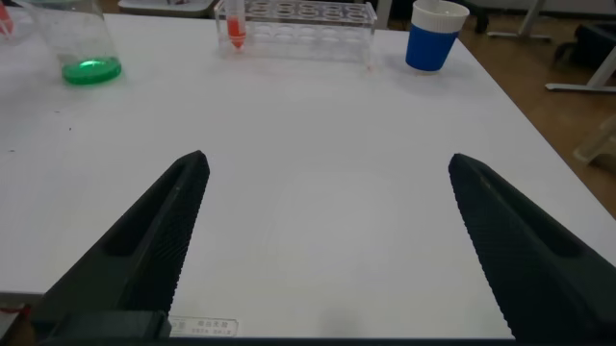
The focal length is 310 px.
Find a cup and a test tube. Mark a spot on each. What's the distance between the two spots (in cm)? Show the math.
Cup: pixel (439, 15), depth ≈ 42.5 cm
Test tube: pixel (238, 32), depth ≈ 47.9 cm
Gap in the image plane ≈ 28.7 cm
Depth gap = 47.9 - 42.5 = 5.4 cm
Total distance = sqrt(gap in the image plane^2 + depth gap^2) = sqrt(28.7^2 + 5.4^2) = 29.2 cm
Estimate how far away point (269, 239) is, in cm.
26.1
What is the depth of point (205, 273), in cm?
23.6
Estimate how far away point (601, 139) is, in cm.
139.2
